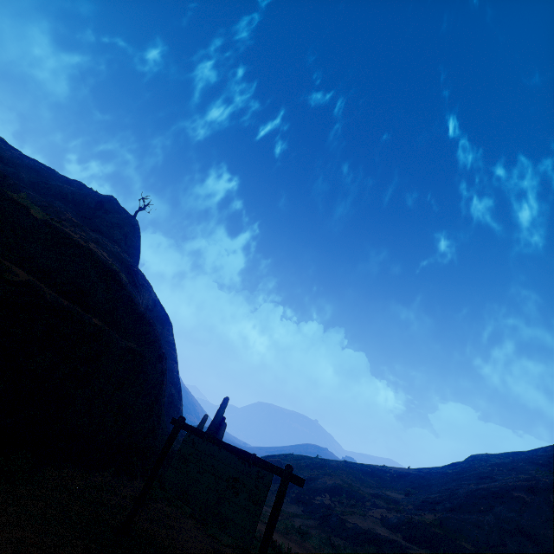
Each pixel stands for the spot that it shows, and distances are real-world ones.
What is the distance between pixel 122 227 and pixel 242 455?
33427 mm

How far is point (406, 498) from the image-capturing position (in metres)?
26.3

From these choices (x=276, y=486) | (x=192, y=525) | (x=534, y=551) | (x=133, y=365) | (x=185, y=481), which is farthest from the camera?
(x=276, y=486)

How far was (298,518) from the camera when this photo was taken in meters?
20.6

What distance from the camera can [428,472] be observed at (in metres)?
35.5

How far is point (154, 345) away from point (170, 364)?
806 inches

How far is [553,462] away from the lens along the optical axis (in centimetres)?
2873

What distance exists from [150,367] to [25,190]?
56.6 feet

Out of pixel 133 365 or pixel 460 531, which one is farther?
pixel 460 531

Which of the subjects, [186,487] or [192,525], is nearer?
[186,487]

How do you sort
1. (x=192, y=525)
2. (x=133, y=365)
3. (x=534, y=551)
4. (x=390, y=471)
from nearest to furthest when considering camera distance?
(x=192, y=525) < (x=133, y=365) < (x=534, y=551) < (x=390, y=471)

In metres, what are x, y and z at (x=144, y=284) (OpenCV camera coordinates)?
(-12.81, 0.71, 26.88)

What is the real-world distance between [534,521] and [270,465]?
2351 cm

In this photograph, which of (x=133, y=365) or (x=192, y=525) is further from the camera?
(x=133, y=365)

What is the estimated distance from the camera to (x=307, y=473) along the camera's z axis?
3297 cm

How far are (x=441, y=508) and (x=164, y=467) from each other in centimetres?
2214

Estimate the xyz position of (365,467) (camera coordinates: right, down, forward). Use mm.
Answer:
(12312, 26486, 38438)

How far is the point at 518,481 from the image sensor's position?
69.3ft

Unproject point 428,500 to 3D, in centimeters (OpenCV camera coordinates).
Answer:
(1293, 1915, 2370)

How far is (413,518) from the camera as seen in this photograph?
18750mm

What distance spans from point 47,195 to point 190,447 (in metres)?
30.0

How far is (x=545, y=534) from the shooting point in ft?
54.8

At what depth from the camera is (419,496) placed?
25922 mm
